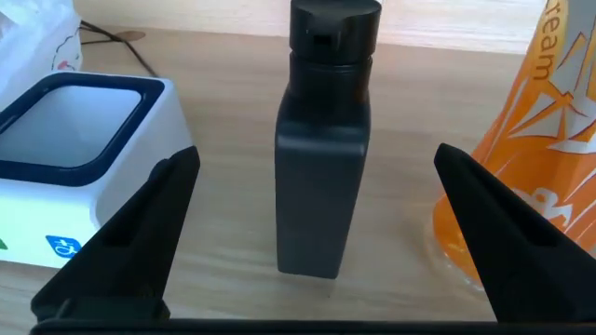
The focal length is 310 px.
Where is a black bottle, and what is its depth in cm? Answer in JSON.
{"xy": [324, 159], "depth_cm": 10.7}
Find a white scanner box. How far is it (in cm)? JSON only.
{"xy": [74, 177], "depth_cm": 14.8}
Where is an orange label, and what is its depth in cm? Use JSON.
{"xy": [530, 177], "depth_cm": 12.5}
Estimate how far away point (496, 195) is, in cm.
9.4
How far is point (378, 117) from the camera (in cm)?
30.0
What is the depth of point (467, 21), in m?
0.398
